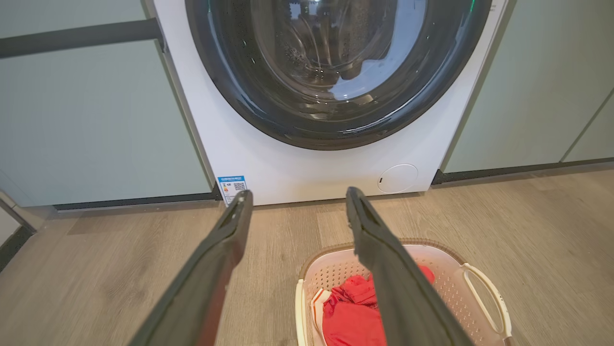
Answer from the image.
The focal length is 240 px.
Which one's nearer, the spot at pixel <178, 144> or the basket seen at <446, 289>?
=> the basket seen at <446, 289>
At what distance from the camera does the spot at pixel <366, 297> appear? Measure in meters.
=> 0.433 meters
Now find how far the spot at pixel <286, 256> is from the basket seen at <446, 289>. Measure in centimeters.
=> 34.6 centimeters
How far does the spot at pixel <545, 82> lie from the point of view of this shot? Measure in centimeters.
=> 53.1 centimeters
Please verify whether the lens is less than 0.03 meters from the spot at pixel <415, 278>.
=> nope
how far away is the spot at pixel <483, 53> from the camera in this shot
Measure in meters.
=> 0.458 meters
